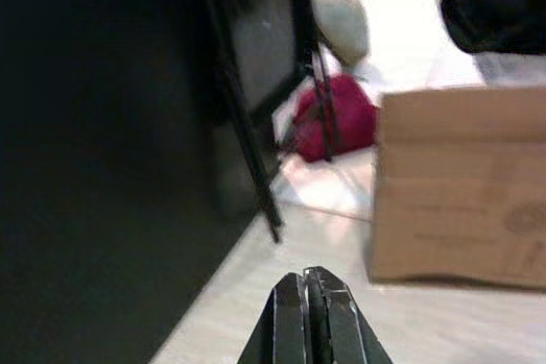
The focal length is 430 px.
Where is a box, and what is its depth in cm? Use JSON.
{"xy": [479, 188], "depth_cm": 77.5}
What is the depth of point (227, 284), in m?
1.073
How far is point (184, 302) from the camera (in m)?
1.003
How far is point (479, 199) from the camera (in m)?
0.790
